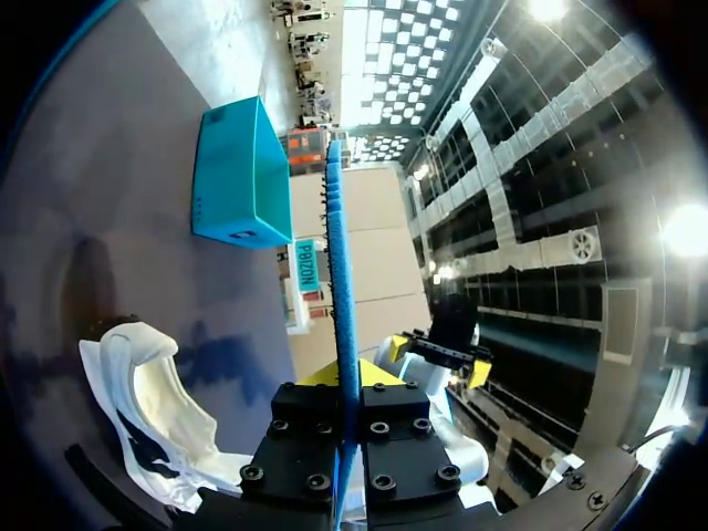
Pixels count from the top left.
(1) Can you measure the spot at pixel x=433, y=289 to the spot at pixel x=469, y=418? I need it in metres. Roughly is fine.
Solution: 4.8
(2) Which one is closer up, the spot at pixel x=368, y=319 or the spot at pixel x=485, y=95?
Solution: spot at pixel x=368, y=319
(3) So how far away from us is the spot at pixel x=433, y=289 in this picture? I need it in metres. Roughly is fine.
Solution: 8.1
(4) Compared with the spot at pixel x=469, y=418, is the spot at pixel x=539, y=343 closer to the camera? Answer yes or no.
Solution: yes
(5) Which is further off, the spot at pixel x=470, y=198 or the spot at pixel x=482, y=163?
Solution: spot at pixel x=470, y=198
